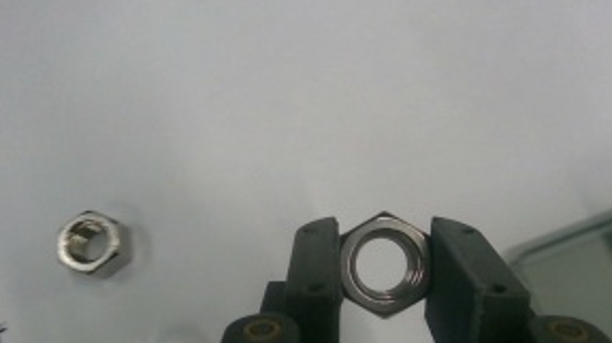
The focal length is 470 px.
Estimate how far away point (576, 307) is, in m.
0.17
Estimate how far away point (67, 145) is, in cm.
17.8
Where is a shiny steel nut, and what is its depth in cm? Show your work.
Pixel: (94, 258)
Opposite edges: (93, 211), (93, 275)
Size in the image = 275 - 211 = 64 px
Real size ~ 2.2 cm
Depth = focal length * real size / size in the image = 470 * 2.2 / 64 = 16.2 cm
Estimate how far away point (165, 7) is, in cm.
19.1
